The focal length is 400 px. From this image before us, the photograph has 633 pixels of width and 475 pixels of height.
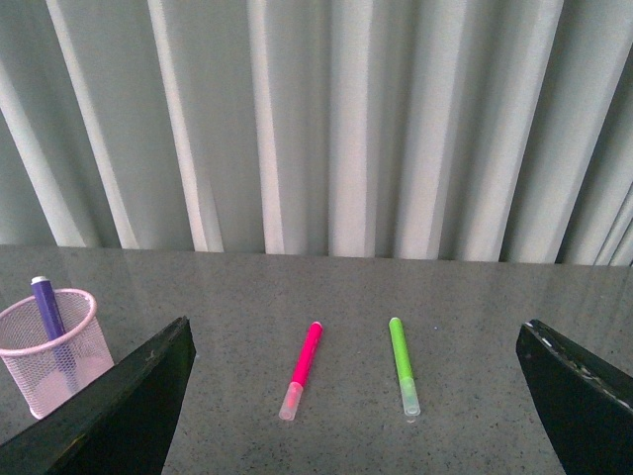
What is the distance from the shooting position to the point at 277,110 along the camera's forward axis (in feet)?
1.766

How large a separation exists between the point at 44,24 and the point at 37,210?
318 millimetres

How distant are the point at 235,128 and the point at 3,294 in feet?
1.385

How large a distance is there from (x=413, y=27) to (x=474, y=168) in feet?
0.722

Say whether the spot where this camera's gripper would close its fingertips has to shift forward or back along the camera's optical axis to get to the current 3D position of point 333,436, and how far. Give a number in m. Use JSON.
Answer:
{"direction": "forward", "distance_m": 0.267}

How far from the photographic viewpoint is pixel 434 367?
1.438 feet

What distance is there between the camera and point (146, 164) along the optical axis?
62.7 cm

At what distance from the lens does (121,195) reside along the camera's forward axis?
0.623 metres

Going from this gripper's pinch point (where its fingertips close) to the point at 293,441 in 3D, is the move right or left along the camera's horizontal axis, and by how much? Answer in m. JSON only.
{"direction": "left", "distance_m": 0.030}

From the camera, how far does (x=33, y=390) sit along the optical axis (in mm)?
345

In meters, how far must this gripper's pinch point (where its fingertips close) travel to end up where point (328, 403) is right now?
0.331

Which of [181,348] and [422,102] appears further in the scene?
[422,102]

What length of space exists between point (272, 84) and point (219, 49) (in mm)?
98

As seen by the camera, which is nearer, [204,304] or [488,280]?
[204,304]

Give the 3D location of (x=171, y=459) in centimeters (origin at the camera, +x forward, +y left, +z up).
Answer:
(35.1, 13.1, -19.5)

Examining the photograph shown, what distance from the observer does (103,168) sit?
597 mm

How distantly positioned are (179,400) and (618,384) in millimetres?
91

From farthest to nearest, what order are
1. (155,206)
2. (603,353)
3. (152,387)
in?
(155,206)
(603,353)
(152,387)

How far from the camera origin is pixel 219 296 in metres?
0.564

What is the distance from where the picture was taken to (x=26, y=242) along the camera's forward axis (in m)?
0.731

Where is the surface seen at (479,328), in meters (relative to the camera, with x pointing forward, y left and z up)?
(0.498, -0.206, -0.109)

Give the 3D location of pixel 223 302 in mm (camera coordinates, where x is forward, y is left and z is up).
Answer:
(553, 132, -84)

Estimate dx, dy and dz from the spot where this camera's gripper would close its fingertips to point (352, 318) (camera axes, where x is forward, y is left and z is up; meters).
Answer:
(0.417, -0.039, -0.077)

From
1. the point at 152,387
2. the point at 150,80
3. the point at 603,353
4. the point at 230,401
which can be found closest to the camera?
the point at 152,387

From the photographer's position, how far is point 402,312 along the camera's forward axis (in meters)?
0.527

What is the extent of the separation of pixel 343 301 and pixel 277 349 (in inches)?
5.01

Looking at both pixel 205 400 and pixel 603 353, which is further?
pixel 603 353
